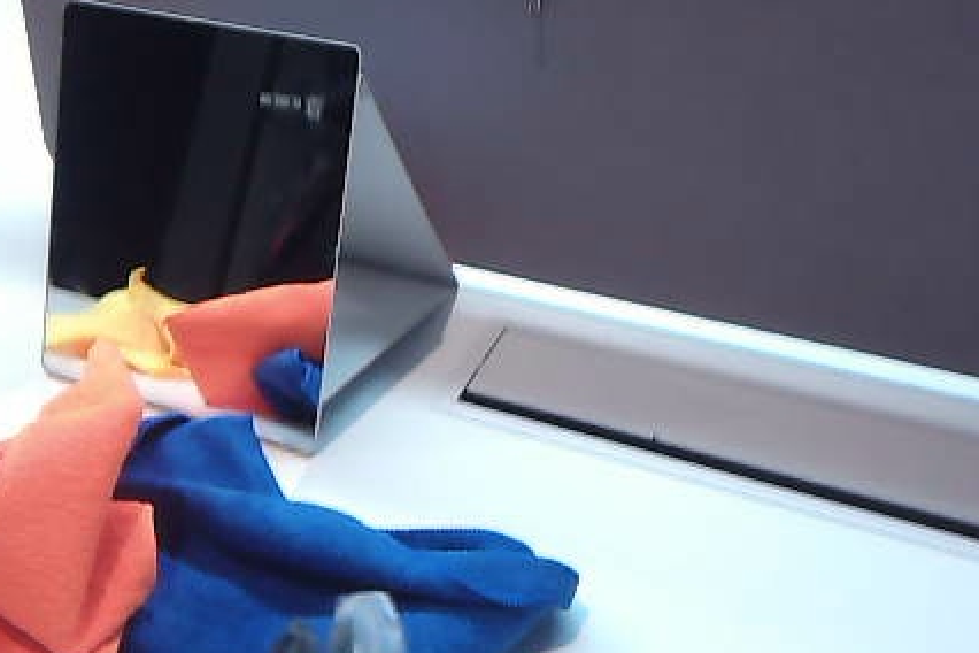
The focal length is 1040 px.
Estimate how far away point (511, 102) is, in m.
0.69
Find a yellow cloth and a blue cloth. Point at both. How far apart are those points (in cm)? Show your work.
Yellow cloth: pixel (127, 318), depth ~ 64.9 cm
Blue cloth: pixel (286, 375), depth ~ 61.5 cm
Offset across the image ~ 10.7 cm
Depth offset = 64.9 - 61.5 = 3.4 cm
Straight-line distance = sqrt(offset across the image**2 + depth offset**2) = sqrt(10.7**2 + 3.4**2) = 11.2 cm
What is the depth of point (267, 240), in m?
0.60
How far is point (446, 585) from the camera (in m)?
0.46
